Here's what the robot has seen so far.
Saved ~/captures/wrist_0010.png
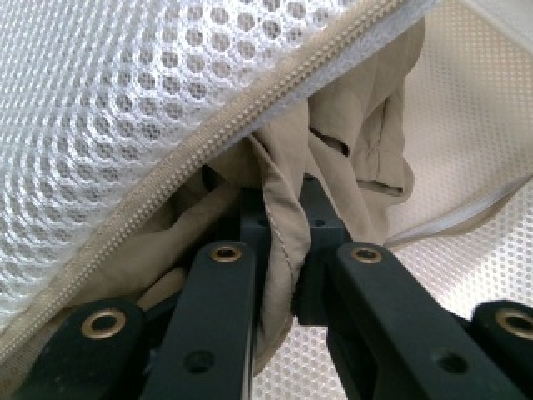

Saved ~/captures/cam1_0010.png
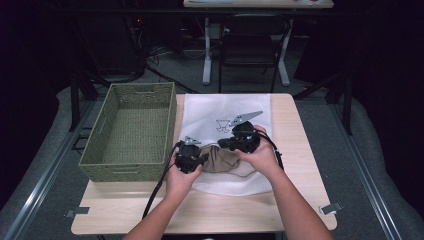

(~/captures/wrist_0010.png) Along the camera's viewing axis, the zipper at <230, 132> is 7.3 cm out.
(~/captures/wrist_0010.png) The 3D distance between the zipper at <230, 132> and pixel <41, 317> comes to 6.4 cm.
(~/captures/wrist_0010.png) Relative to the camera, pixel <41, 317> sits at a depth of 8.5 cm.
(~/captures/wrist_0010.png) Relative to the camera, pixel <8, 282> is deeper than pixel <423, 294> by 2.3 cm.
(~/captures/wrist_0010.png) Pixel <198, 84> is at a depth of 7.7 cm.
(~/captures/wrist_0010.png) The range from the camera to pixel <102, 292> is 7.9 cm.
